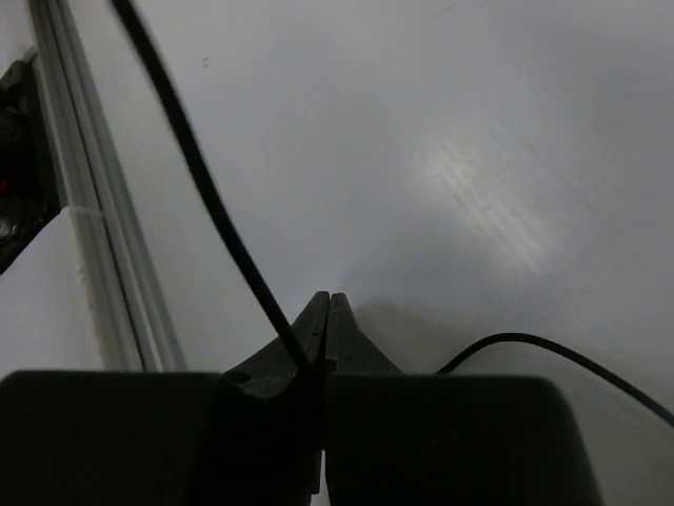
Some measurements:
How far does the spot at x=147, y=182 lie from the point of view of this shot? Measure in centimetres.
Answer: 24.2 centimetres
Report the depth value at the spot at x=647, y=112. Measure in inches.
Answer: 5.0 inches
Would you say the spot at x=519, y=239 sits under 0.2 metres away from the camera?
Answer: Yep
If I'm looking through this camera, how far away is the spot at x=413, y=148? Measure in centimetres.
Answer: 16.2 centimetres
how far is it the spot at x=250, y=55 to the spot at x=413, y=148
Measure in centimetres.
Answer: 12.2 centimetres
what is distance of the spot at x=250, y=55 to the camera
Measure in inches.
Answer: 8.9 inches
